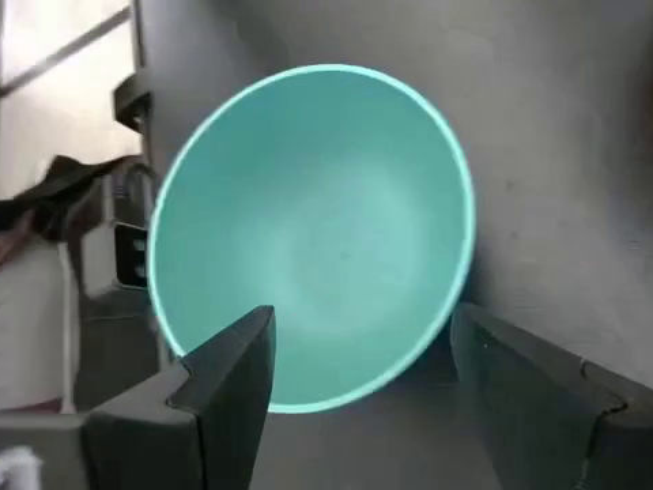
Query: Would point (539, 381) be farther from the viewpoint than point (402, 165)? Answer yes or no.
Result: no
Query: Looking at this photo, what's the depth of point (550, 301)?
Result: 202 millimeters
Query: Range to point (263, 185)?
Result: 235 millimeters
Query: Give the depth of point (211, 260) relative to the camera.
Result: 222 millimeters
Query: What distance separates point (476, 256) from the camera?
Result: 218 millimeters
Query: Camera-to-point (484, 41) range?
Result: 239 millimeters
